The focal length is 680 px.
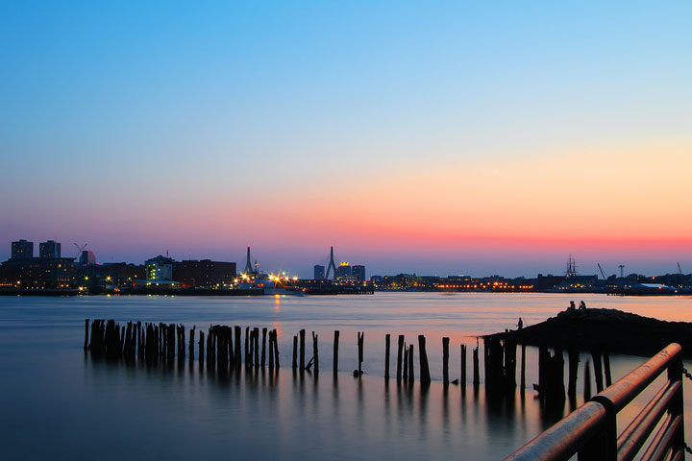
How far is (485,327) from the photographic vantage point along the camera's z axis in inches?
2436

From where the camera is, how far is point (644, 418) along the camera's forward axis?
2926mm

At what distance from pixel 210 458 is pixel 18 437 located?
6032mm

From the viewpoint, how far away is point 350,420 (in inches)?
837

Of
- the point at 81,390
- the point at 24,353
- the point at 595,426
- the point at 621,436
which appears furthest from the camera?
the point at 24,353

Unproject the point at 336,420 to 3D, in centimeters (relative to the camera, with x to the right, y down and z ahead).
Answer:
(-29, 594, 2131)

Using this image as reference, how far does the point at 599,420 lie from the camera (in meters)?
2.15

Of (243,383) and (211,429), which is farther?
(243,383)

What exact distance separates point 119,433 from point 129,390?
7.39 metres

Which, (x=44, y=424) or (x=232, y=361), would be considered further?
(x=232, y=361)

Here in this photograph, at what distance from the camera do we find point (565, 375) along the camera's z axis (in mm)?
29234

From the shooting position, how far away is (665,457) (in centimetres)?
367

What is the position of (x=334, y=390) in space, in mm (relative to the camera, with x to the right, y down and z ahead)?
(-428, 6190, 26344)

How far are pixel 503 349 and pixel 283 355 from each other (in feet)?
57.8

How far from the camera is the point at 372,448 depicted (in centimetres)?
1792

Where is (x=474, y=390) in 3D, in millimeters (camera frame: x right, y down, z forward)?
(4731, 5900, 25109)

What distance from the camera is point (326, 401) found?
78.8 ft

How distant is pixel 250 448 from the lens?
708 inches

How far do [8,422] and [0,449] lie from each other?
3.71 meters

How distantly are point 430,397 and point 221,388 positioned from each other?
8275mm

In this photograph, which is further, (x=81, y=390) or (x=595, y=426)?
(x=81, y=390)

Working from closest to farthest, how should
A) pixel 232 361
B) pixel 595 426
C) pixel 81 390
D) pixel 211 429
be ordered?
pixel 595 426 < pixel 211 429 < pixel 81 390 < pixel 232 361

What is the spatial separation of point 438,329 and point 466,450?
139 ft
